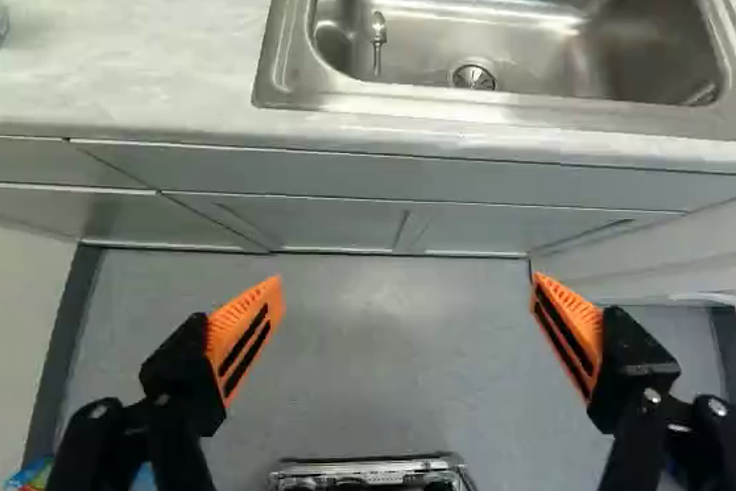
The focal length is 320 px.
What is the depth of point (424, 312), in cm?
107.5
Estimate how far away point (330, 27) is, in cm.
42.8
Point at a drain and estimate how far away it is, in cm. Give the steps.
Position in the image: (468, 77)
Edges: (451, 75), (493, 78)
Apparent size = √((493 − 451)² + (78 − 75)²) = 42 px
Physical size ≈ 8.3 cm
Depth = focal length × physical size ÷ apparent size = 320 × 8.3 ÷ 42 = 63.2 cm
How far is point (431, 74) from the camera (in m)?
0.607
